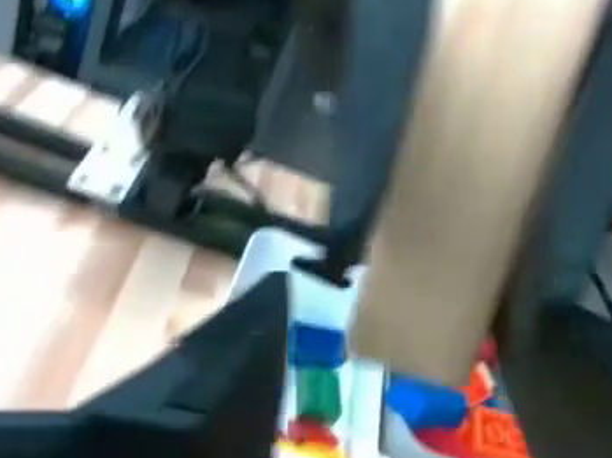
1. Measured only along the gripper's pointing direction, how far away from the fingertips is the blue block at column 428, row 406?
9 inches
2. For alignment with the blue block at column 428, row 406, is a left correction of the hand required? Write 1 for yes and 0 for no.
0
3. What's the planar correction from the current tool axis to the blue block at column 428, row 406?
2 inches right, 9 inches down
